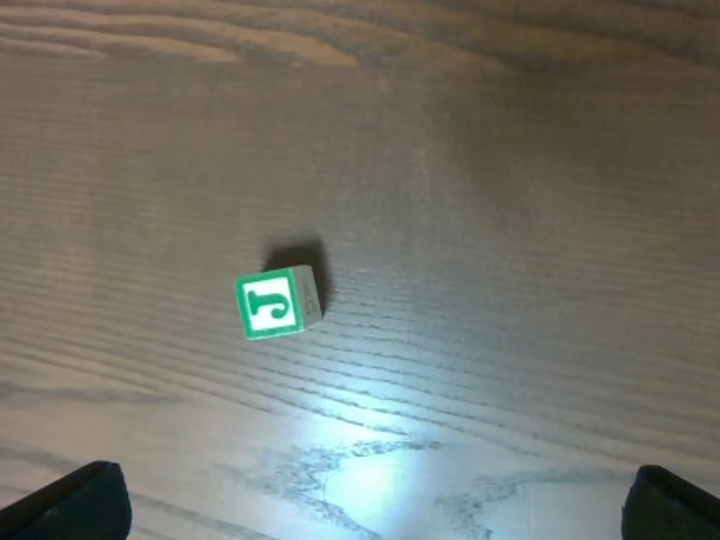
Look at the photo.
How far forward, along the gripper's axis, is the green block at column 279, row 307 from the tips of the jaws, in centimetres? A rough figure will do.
15 centimetres

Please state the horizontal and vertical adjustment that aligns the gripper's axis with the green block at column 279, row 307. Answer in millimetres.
Left by 41 millimetres, down by 39 millimetres

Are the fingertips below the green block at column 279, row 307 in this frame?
Yes

